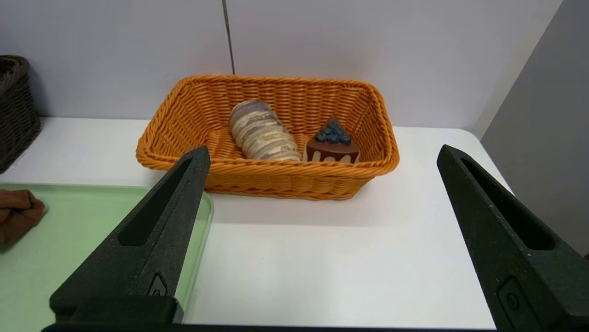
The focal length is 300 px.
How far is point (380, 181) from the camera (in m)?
0.426
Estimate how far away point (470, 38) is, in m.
0.419
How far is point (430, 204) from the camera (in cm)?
39.9
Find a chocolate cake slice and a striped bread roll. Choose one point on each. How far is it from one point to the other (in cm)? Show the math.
Chocolate cake slice: at (332, 145), depth ≈ 38.4 cm
Striped bread roll: at (262, 131), depth ≈ 40.2 cm
Offset in the image plane ≈ 9.4 cm
Depth offset = 40.2 − 38.4 = 1.8 cm
Straight-line distance = √(offset in the image plane² + depth offset²) = √(9.4² + 1.8²) = 9.6 cm
